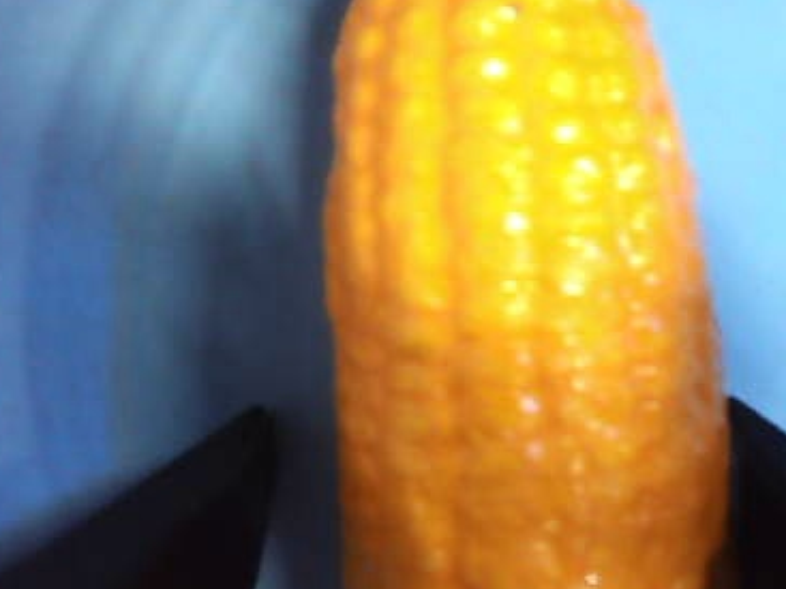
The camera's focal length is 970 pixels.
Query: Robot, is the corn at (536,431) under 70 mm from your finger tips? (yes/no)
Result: yes
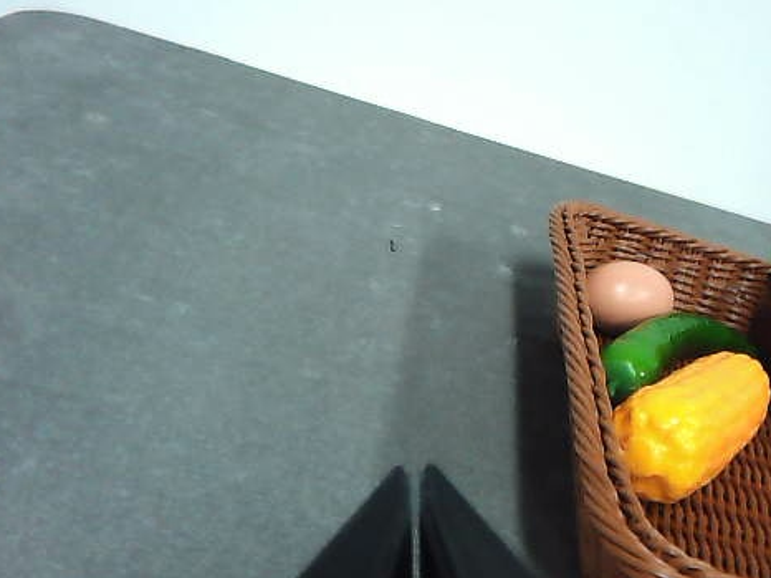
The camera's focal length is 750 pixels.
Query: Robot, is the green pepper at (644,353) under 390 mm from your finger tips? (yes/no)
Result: yes
